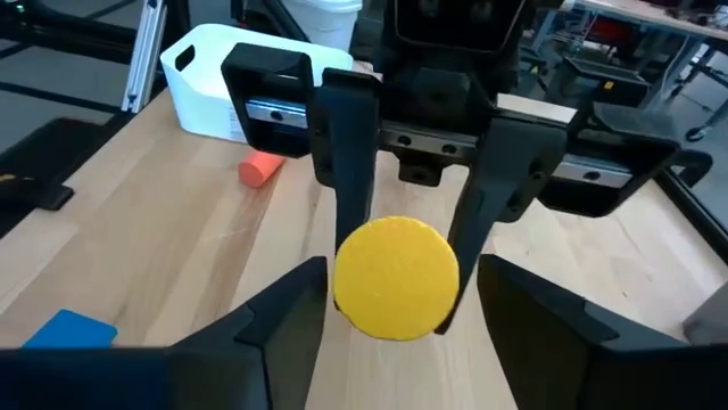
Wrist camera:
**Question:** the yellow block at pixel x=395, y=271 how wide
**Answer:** 30 mm.

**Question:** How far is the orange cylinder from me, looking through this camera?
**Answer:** 363 mm.

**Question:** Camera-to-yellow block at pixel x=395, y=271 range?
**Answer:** 90 mm.

